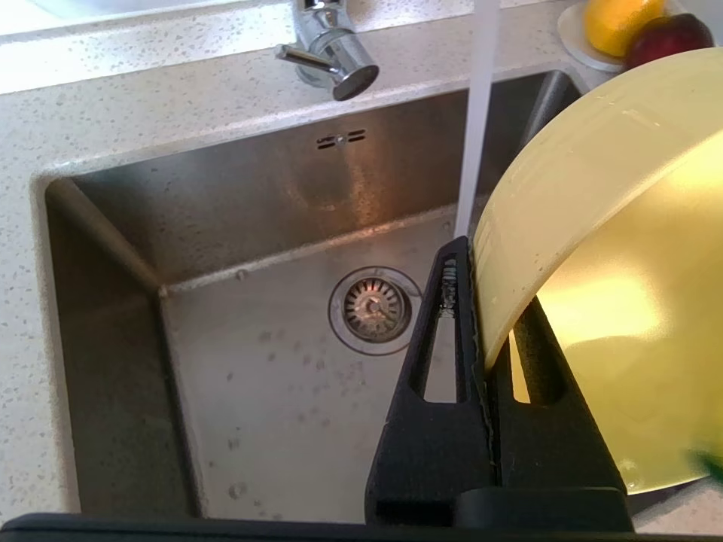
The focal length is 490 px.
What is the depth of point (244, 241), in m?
0.539
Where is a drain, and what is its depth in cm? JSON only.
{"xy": [373, 302], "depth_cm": 61.4}
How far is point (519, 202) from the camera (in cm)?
11.1
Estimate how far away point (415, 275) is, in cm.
63.2
